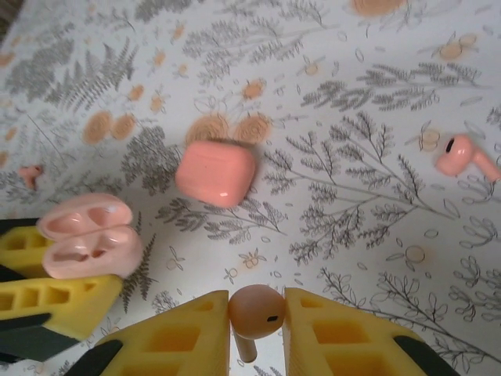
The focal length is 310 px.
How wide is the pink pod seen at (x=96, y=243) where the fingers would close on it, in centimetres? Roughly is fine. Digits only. 5
